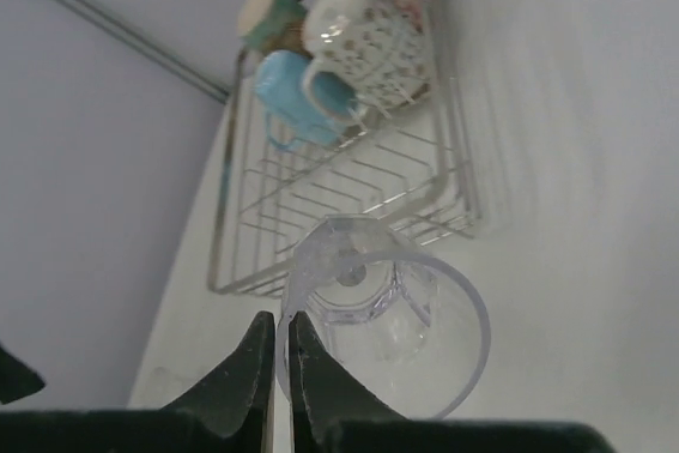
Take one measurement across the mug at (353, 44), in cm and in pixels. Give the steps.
True span ≈ 12.6 cm
Opposite edges: (306, 46), (425, 43)
Span in pixels = sqrt((425 - 306)^2 + (46 - 43)^2) = 119 px
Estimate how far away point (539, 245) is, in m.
0.378
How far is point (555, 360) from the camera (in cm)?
34.1
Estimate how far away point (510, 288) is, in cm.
38.4
